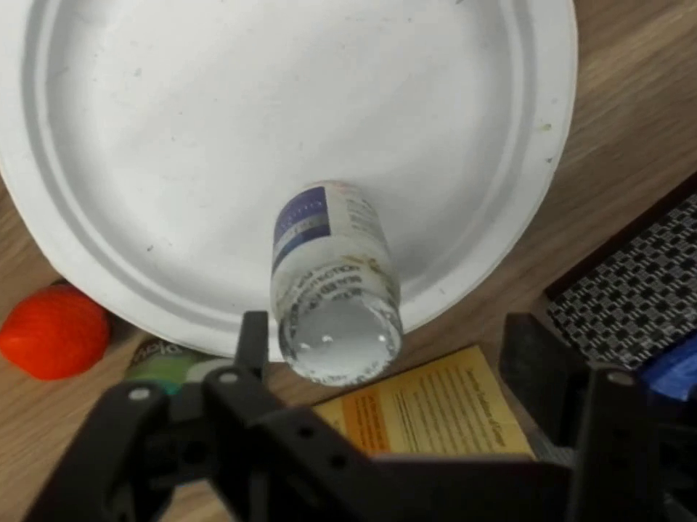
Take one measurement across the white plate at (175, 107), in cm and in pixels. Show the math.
Actual span ≈ 21.3 cm
Opposite edges: (3, 177), (551, 177)
Span in the image = 551 - 3 = 548 px
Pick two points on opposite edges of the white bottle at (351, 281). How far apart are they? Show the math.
Actual span ≈ 4.2 cm
Opposite edges: (271, 287), (398, 279)
Span in the image = sqrt((398 - 271)^2 + (287 - 279)^2) = 127 px
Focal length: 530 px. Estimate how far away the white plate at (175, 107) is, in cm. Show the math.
Distance = focal length * actual span / span in the image = 530 * 21.3 / 548 = 20.6 cm
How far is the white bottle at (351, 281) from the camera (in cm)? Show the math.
Distance = focal length * actual span / span in the image = 530 * 4.2 / 127 = 17.5 cm
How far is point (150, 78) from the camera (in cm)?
20.6
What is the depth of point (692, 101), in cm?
21.5
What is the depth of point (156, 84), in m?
0.207
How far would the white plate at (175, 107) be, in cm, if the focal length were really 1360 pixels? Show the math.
Distance = focal length * actual span / span in the image = 1360 * 21.3 / 548 = 52.9 cm
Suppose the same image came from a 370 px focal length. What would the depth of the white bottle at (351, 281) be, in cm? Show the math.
Distance = focal length * actual span / span in the image = 370 * 4.2 / 127 = 12.2 cm
